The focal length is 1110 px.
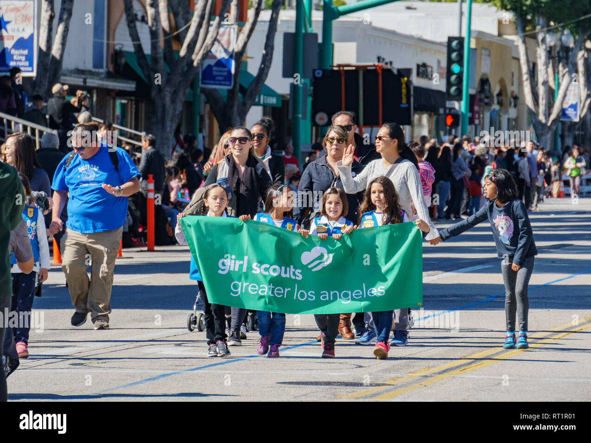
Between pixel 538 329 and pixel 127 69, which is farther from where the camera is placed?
pixel 127 69

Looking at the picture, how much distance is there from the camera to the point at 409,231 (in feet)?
29.6

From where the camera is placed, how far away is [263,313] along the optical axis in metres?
9.03

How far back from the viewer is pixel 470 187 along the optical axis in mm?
26914

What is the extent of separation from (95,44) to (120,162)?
56.0ft

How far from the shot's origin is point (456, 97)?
85.8 feet

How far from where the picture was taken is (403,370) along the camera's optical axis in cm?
833

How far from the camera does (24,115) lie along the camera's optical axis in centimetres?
1829

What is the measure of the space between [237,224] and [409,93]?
14.0m

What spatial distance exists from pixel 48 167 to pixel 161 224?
3792 millimetres

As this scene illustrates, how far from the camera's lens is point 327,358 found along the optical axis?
8851mm

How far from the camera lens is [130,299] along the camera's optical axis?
1257cm

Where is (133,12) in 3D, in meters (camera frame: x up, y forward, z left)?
(4.36, 23.08, 3.37)

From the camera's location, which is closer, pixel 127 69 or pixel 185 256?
pixel 185 256

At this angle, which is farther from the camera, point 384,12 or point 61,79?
point 384,12

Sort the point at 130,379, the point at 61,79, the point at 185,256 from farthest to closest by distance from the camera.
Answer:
1. the point at 61,79
2. the point at 185,256
3. the point at 130,379

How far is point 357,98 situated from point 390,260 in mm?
14027

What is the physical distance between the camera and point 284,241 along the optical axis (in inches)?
355

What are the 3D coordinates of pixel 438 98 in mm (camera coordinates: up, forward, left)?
(5070, 45739, -5923)

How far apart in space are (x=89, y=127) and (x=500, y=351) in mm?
4270

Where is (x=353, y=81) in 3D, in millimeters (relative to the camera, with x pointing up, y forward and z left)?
(2864, 22670, -1197)

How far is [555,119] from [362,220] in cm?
3847

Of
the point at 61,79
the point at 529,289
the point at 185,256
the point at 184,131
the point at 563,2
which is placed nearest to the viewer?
the point at 529,289
